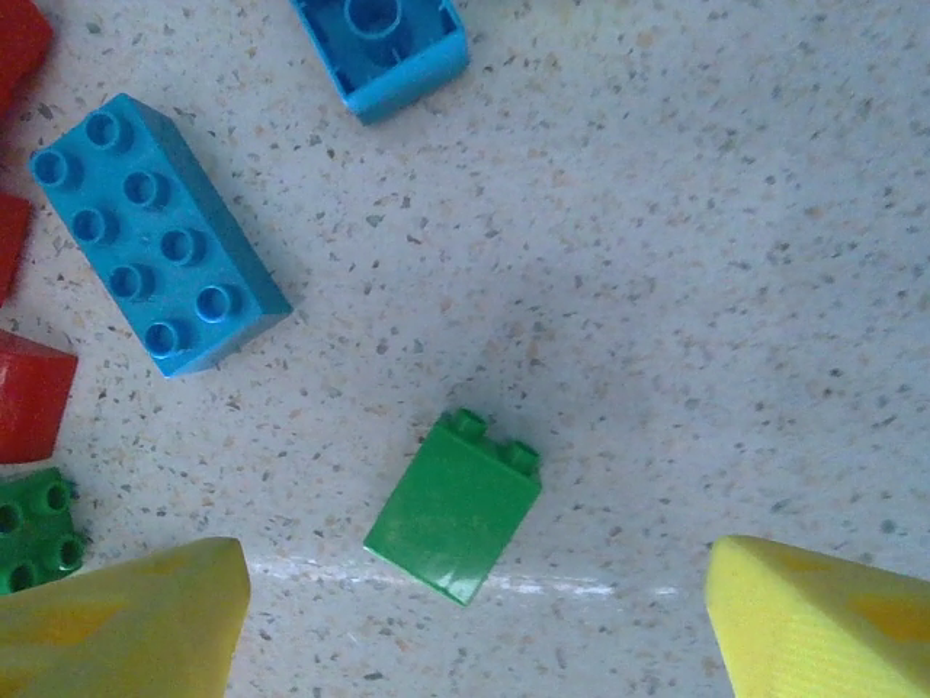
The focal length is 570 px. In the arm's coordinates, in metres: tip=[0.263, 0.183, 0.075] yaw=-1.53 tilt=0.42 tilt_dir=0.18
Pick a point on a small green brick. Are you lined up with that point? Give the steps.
Small green brick: pixel (454, 506)
Going straight down, the gripper lands at: (487, 485)
Error right in the image ≈ -0.008 m
Error up in the image ≈ -0.006 m
Image right, in the arm's axes = (cos(yaw), sin(yaw)) = (cos(-1.53), sin(-1.53)) = (0.041, -0.999)
Image up, in the arm's axes = (-sin(yaw), cos(yaw)) = (0.999, 0.041)
Move = error right · image right + error up · image up = -0.008 · (0.041, -0.999) + (-0.006) · (0.999, 0.041) = (-0.006, 0.008) m
Goal = tip + move = (0.263, 0.183) + (-0.006, 0.008) = (0.257, 0.191) m
Length of the move = √((-0.006)² + 0.008²) = 0.010 m
Lined up (within 0.02 m)? 0.010 < 0.02, so yes
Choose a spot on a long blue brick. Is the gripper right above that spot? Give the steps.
Long blue brick: pixel (153, 234)
Going straight down, the gripper lands at: (487, 485)
Error right in the image ≈ -0.081 m
Error up in the image ≈ 0.062 m
Image right, in the arm's axes = (cos(yaw), sin(yaw)) = (cos(-1.53), sin(-1.53)) = (0.041, -0.999)
Image up, in the arm's axes = (-sin(yaw), cos(yaw)) = (0.999, 0.041)
Move = error right · image right + error up · image up = -0.081 · (0.041, -0.999) + 0.062 · (0.999, 0.041) = (0.059, 0.083) m
Goal = tip + move = (0.263, 0.183) + (0.059, 0.083) = (0.322, 0.266) m
Length of the move = √(0.059² + 0.083²) = 0.102 m
Lined up (within 0.02 m)? 0.102 ≥ 0.02, so no
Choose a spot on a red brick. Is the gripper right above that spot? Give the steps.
Red brick: pixel (32, 394)
Going straight down, the gripper lands at: (487, 485)
Error right in the image ≈ -0.125 m
Error up in the image ≈ 0.022 m
Image right, in the arm's axes = (cos(yaw), sin(yaw)) = (cos(-1.53), sin(-1.53)) = (0.041, -0.999)
Image up, in the arm's axes = (-sin(yaw), cos(yaw)) = (0.999, 0.041)
Move = error right · image right + error up · image up = -0.125 · (0.041, -0.999) + 0.022 · (0.999, 0.041) = (0.017, 0.126) m
Goal = tip + move = (0.263, 0.183) + (0.017, 0.126) = (0.280, 0.309) m
Length of the move = √(0.017² + 0.126²) = 0.127 m
Lined up (within 0.02 m)? 0.127 ≥ 0.02, so no
